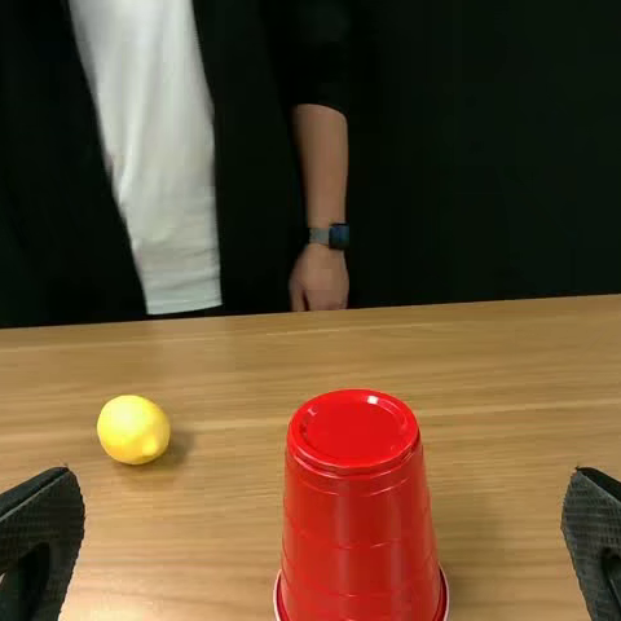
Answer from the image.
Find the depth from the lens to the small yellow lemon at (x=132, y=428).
I'd estimate 37.8 cm.

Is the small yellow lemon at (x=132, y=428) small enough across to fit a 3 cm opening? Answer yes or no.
no

